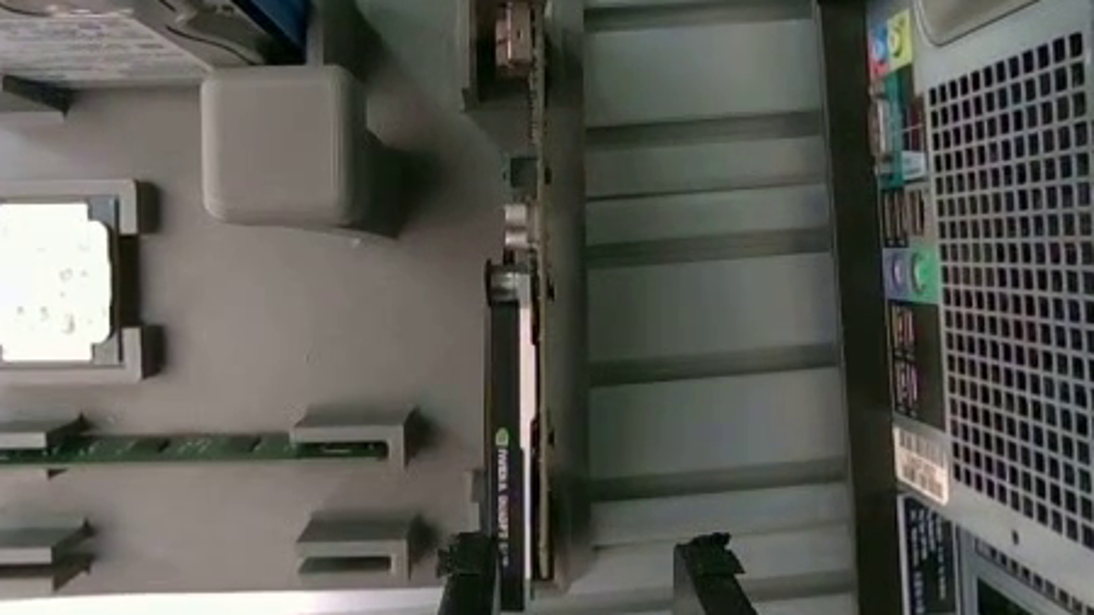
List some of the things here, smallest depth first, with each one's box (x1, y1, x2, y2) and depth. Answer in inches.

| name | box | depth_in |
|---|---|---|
| gray plastic block | [199, 66, 396, 233] | 7.0 |
| gray plastic block | [289, 408, 416, 469] | 11.6 |
| gray plastic block | [297, 518, 416, 588] | 11.7 |

